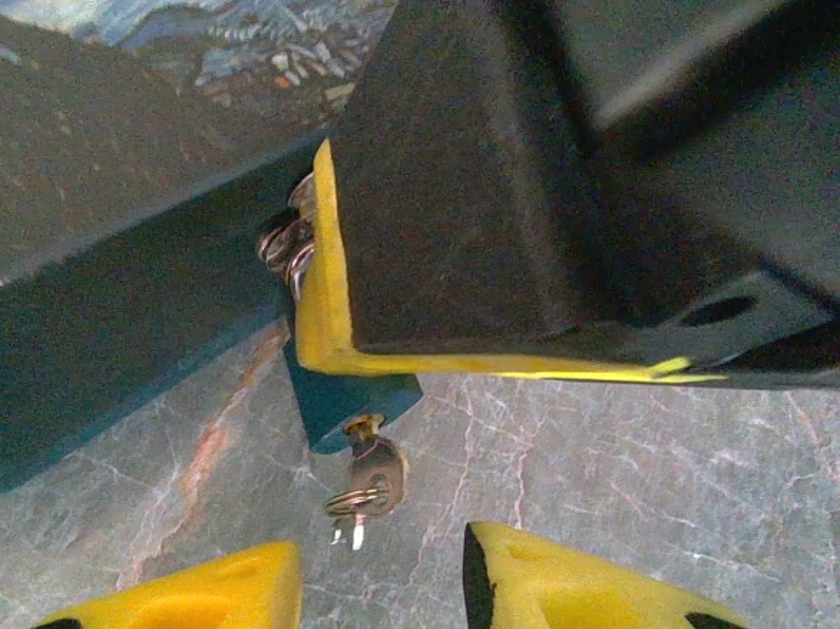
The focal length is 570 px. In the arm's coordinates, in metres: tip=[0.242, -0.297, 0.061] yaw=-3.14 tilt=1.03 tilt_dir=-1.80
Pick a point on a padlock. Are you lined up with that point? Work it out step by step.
Padlock: pixel (346, 401)
Spot straight below the gripper: (312, 591)
Gap right in the picture ≈ -0.008 m (measured parallel to the ground, though from here the point appears right of the landing spot)
Gap up in the picture ≈ 0.025 m
Picture right, in the arm's axes = (cos(yaw), sin(yaw)) = (cos(-3.14), sin(-3.14)) = (-1.000, -0.002)
Picture up, in the arm's axes = (-sin(yaw), cos(yaw)) = (0.002, -1.000)
Move = gap right × picture right + gap up × picture up = -0.008 × (-1.000, -0.002) + 0.025 × (0.002, -1.000) = (0.008, -0.025) m
Goal = tip + move = (0.242, -0.297) + (0.008, -0.025) = (0.250, -0.322) m
Distance to move = √(0.008² + (-0.025)²) = 0.026 m
Lined up (within 0.02 m)? 0.026 ≥ 0.02, so no
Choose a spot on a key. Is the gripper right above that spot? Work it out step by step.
Key: pixel (370, 466)
Spot straight below the gripper: (312, 591)
Gap right in the picture ≈ -0.002 m
Gap up in the picture ≈ 0.015 m
Picture right, in the arm's axes = (cos(yaw), sin(yaw)) = (cos(-3.14), sin(-3.14)) = (-1.000, -0.002)
Picture up, in the arm's axes = (-sin(yaw), cos(yaw)) = (0.002, -1.000)
Move = gap right × picture right + gap up × picture up = -0.002 × (-1.000, -0.002) + 0.015 × (0.002, -1.000) = (0.002, -0.015) m
Goal = tip + move = (0.242, -0.297) + (0.002, -0.015) = (0.244, -0.312) m
Distance to move = √(0.002² + (-0.015)²) = 0.015 m
Lined up (within 0.02 m)? 0.015 < 0.02, so yes
